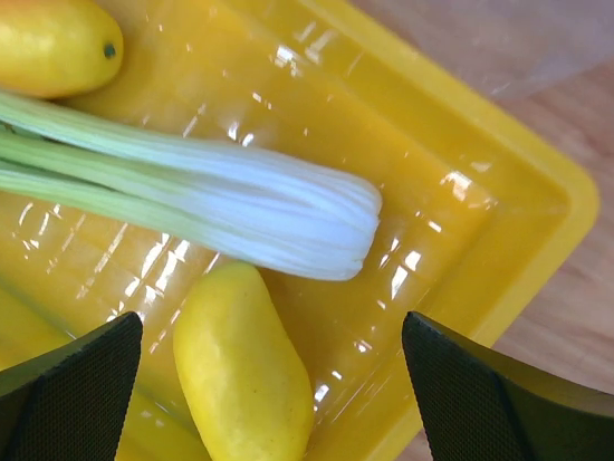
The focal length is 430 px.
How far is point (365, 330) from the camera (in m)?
0.251
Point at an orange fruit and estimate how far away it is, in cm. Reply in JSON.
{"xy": [29, 45], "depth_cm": 20.5}
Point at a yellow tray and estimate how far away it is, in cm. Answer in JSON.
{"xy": [548, 218], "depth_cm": 18.9}
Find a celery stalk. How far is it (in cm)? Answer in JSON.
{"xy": [202, 194], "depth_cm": 21.8}
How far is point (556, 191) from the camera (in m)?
0.181
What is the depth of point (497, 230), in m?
0.222
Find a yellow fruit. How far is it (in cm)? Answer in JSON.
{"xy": [241, 391], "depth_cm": 20.5}
